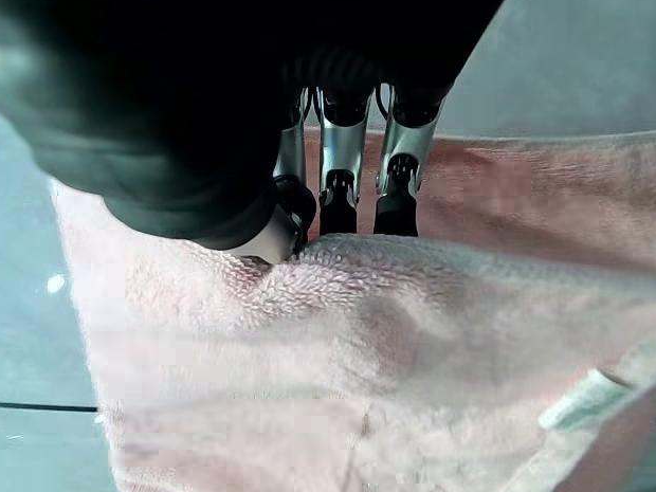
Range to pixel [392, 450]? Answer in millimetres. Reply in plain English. Pixel [392, 450] sits 222 mm from the camera.
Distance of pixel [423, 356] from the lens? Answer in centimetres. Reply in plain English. The camera sees pixel [423, 356] at a depth of 20.5 cm.
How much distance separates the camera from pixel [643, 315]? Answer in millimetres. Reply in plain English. Seen from the camera, pixel [643, 315] lies at a depth of 210 mm.
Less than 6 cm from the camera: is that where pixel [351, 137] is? no
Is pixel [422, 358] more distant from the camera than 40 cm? no
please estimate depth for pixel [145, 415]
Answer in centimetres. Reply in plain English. Pixel [145, 415] is at a depth of 20.0 cm.
